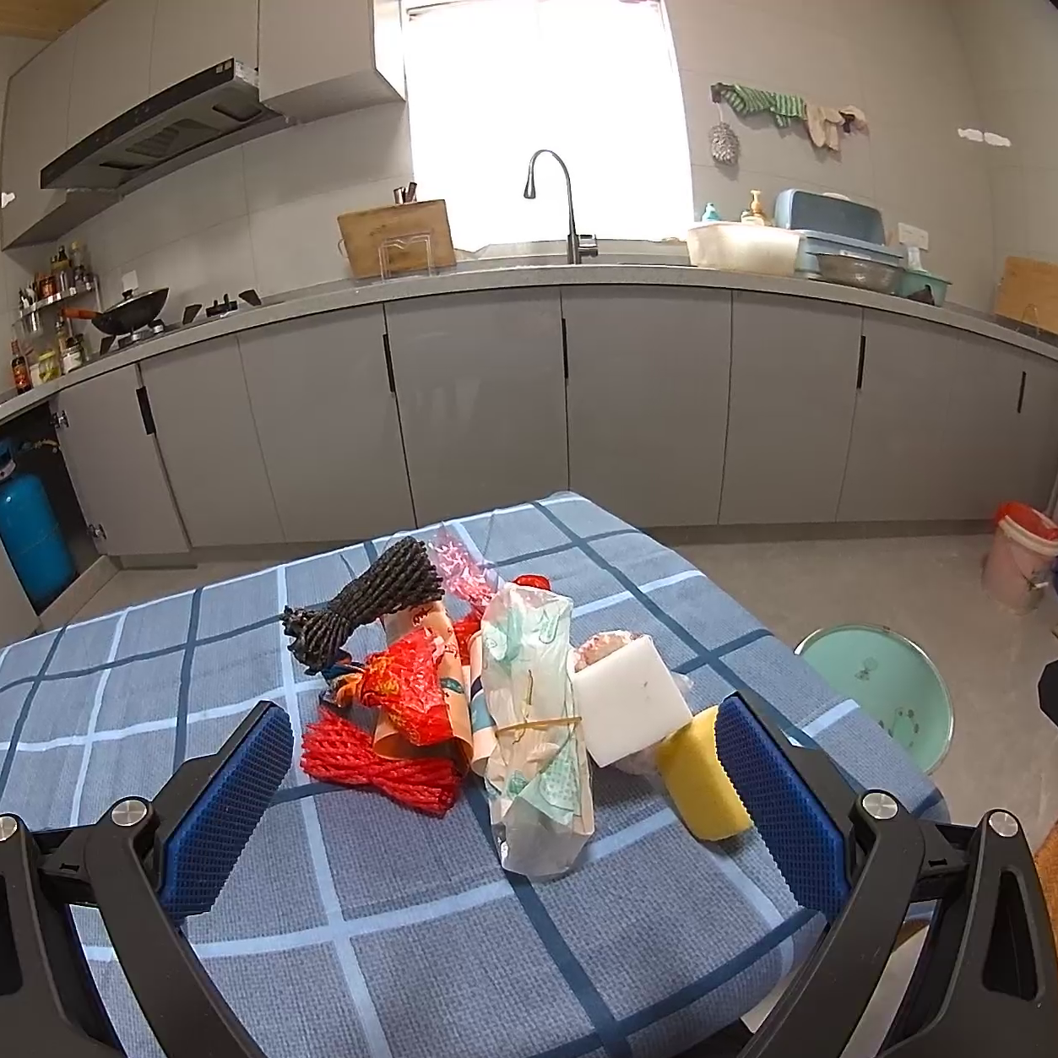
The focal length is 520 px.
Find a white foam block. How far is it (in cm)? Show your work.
Pixel: (628, 702)
Edges: (581, 726), (675, 675)
Size in the image = sqrt((675 - 581)^2 + (726 - 675)^2) = 107 px
Actual size: about 5.5 cm
Depth = focal length * actual size / size in the image = 520 * 5.5 / 107 = 26.7 cm
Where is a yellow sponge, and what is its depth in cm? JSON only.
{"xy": [704, 790], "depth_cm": 24.1}
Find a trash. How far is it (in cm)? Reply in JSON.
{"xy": [497, 693], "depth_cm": 26.8}
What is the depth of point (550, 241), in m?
1.501
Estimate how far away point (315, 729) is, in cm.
31.1
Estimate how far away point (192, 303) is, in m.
1.620
